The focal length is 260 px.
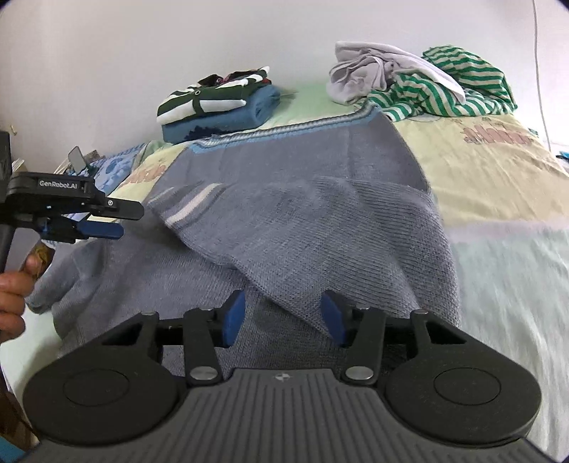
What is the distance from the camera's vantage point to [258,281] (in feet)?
0.57

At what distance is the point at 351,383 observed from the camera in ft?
0.17

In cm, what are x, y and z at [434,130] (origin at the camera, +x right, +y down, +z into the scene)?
(21.3, -13.9, 30.7)

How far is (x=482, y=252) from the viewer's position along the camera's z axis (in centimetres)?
15.4

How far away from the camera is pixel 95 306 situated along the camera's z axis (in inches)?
8.16

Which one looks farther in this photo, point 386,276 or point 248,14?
point 248,14

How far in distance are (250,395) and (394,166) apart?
25.5 centimetres

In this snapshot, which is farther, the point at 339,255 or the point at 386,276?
the point at 339,255

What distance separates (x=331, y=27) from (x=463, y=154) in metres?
0.45

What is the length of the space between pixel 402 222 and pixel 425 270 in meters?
0.04

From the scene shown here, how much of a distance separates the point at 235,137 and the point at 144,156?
0.39 metres

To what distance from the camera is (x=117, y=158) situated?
0.69 meters

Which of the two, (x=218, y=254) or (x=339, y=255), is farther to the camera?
(x=218, y=254)

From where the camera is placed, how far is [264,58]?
56.0cm

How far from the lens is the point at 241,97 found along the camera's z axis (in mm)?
428

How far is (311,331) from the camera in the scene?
0.477 ft

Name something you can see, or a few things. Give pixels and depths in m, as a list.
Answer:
- bed [498,177]: 0.204 m

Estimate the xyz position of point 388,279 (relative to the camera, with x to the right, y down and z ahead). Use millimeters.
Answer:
(61, 28, 141)
